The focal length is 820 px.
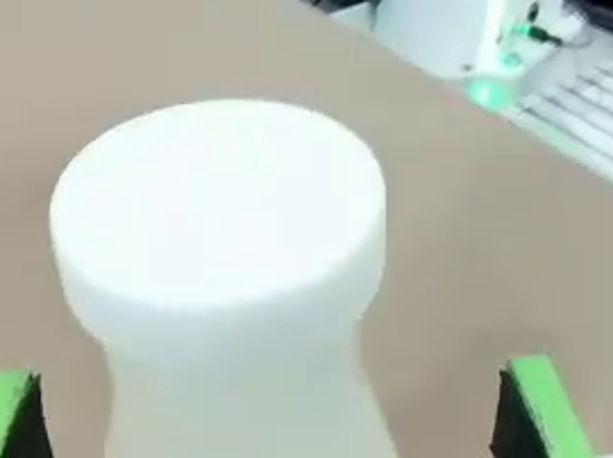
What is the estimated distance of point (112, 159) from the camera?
0.122 m

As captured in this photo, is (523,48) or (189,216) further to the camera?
(523,48)

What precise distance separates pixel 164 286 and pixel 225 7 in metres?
0.494

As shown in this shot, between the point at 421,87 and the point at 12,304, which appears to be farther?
the point at 421,87

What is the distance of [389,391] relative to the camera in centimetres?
30.7

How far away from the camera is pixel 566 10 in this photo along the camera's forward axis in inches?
31.10

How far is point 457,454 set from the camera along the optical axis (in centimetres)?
28.3

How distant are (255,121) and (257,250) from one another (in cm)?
2.9

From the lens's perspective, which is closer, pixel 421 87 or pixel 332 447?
pixel 332 447

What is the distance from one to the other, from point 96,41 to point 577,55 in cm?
47.1

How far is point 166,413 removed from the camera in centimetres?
11.6

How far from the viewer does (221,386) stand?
11.0 cm

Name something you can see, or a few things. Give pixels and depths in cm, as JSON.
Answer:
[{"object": "flask", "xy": [221, 348], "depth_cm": 10.4}]

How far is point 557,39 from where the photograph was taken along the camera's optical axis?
2.300 feet

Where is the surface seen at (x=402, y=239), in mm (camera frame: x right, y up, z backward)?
(44, -5, -374)

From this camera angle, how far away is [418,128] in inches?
17.43

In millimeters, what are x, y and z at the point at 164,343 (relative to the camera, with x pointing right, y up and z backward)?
(-18, -15, -104)

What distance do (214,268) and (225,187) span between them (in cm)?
1.6
